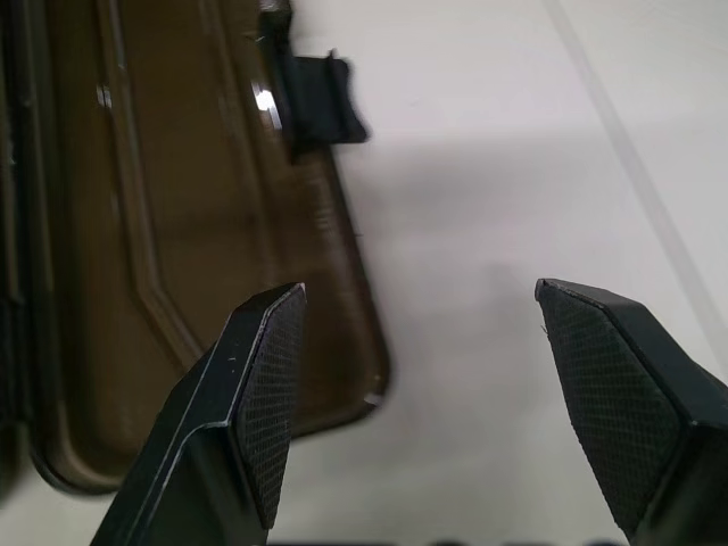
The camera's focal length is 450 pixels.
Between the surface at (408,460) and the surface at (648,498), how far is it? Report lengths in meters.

0.058 meters

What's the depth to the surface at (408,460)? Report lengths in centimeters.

11.2 centimeters

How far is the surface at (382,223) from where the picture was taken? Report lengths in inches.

5.7 inches

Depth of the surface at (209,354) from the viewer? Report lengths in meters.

0.069 meters

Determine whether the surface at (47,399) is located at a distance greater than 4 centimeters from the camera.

Yes

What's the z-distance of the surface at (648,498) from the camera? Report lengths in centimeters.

6.4 centimeters

